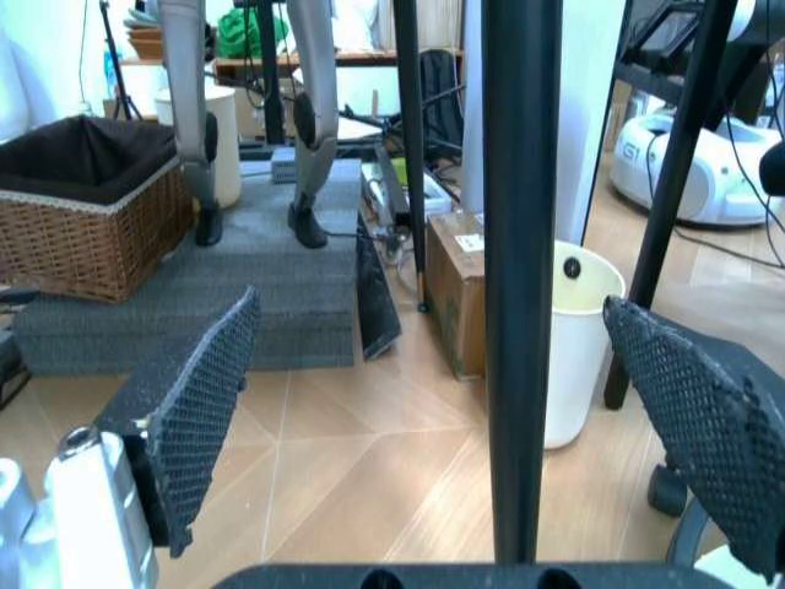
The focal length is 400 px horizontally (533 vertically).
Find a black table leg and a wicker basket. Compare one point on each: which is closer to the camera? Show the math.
Black table leg: pixel (521, 30), depth ≈ 22.8 cm
Wicker basket: pixel (82, 250), depth ≈ 86.9 cm
Compare the depths: 22.8 < 86.9
Closer to the camera: black table leg
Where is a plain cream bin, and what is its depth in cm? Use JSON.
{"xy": [579, 336], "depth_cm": 64.6}
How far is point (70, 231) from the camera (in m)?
0.85
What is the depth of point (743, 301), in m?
1.14
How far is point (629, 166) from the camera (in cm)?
164.7
